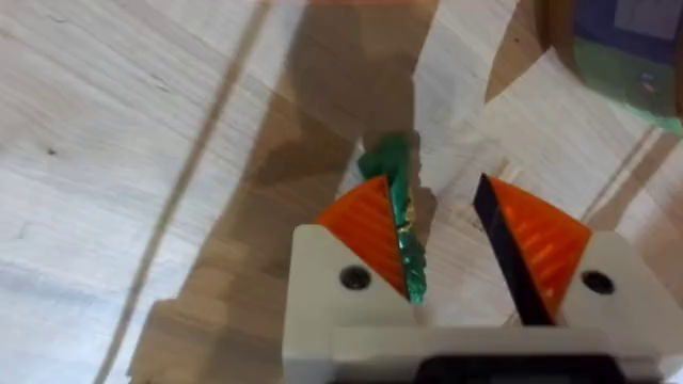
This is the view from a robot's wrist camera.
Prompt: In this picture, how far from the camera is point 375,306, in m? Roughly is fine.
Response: about 0.10 metres

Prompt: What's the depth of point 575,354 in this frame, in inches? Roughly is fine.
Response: about 3 inches

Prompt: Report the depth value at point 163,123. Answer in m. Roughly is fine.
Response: about 0.17 metres

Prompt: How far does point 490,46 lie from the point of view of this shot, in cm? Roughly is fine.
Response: about 20 centimetres

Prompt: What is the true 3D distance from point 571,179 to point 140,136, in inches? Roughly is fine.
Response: about 10 inches

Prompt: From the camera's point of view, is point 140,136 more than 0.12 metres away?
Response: yes

